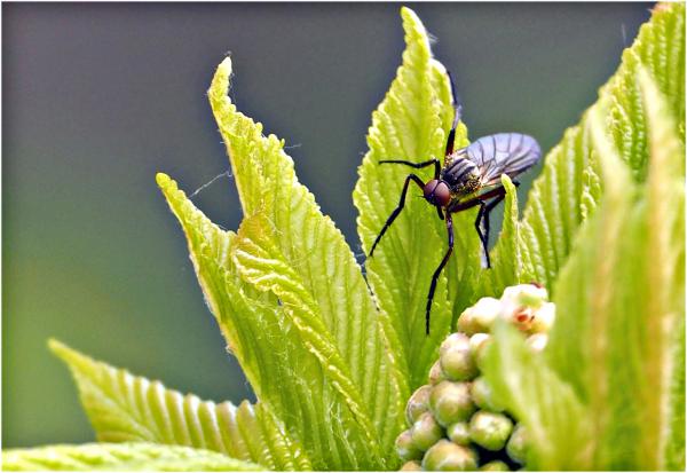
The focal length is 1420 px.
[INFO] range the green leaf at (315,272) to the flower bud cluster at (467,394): 0.5in
